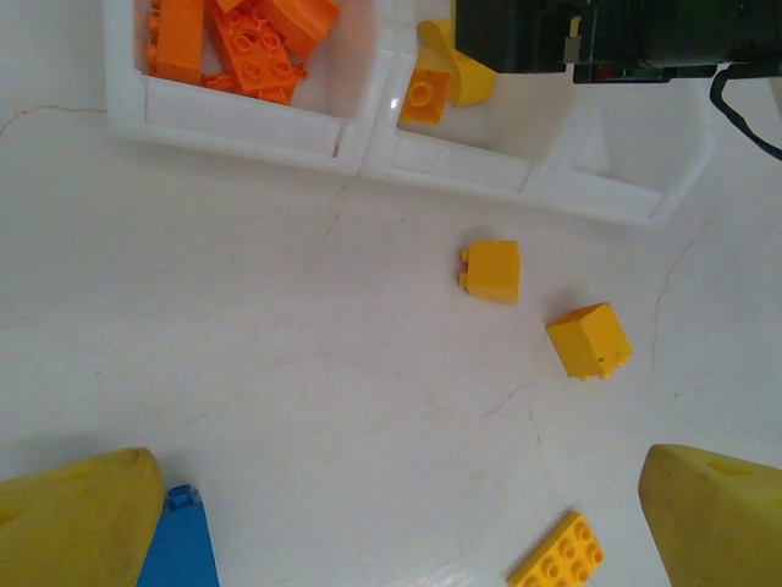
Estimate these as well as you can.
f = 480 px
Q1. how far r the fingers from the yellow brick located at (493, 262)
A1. 21.6 centimeters

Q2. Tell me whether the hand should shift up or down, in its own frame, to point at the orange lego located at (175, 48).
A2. up

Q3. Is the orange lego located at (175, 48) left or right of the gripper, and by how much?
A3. left 10.6 centimeters

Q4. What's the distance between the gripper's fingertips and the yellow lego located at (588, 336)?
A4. 24.2 centimeters

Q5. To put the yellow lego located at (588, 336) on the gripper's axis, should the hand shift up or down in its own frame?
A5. down

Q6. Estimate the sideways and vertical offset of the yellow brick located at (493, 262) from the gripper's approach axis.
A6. right 5.9 centimeters, down 3.9 centimeters

